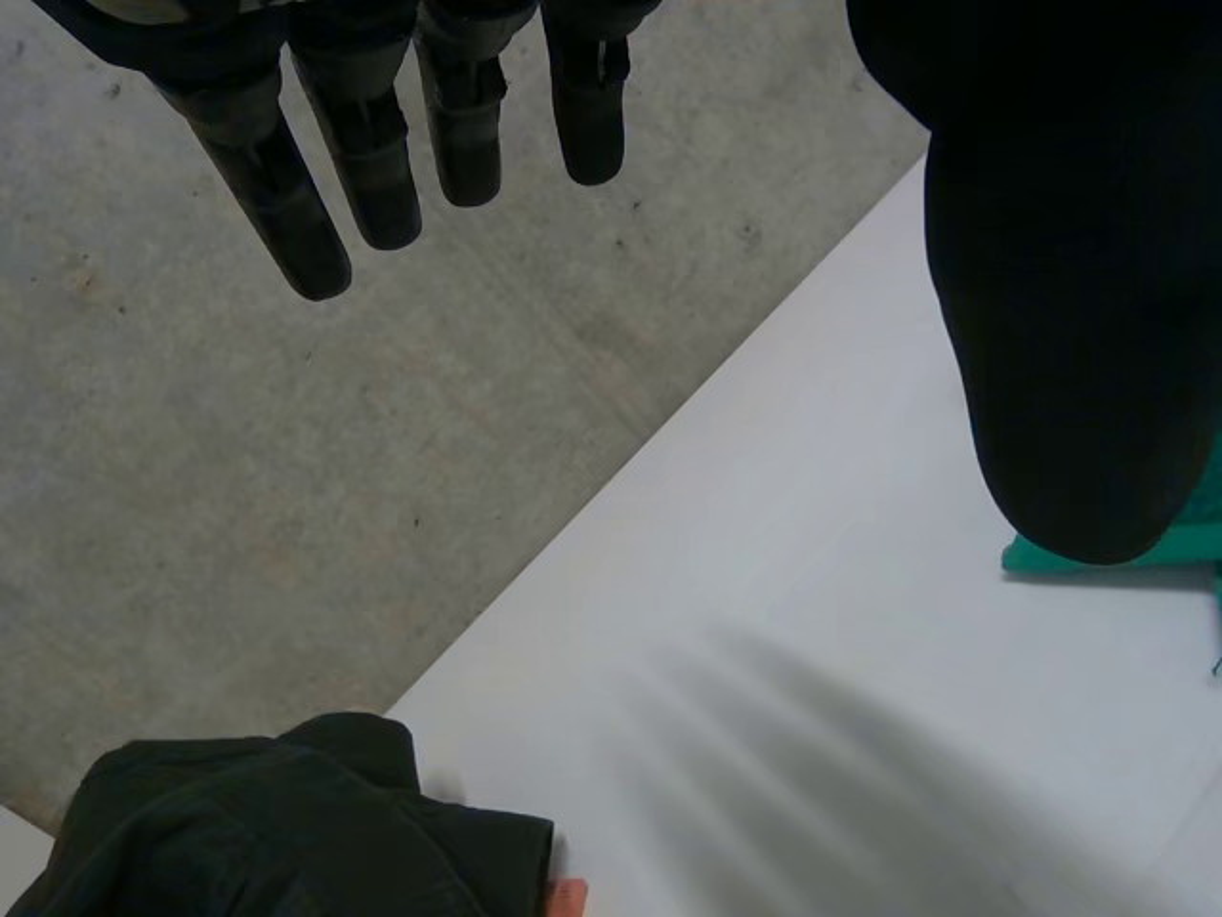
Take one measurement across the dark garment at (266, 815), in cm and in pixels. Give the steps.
Physical size ~ 19.5 cm
Endpoints: (67, 815), (516, 815)
Size in pixels = 516 - 67 = 449 px
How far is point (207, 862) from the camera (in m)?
0.245
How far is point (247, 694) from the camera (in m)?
0.615
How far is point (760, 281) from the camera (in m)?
0.747
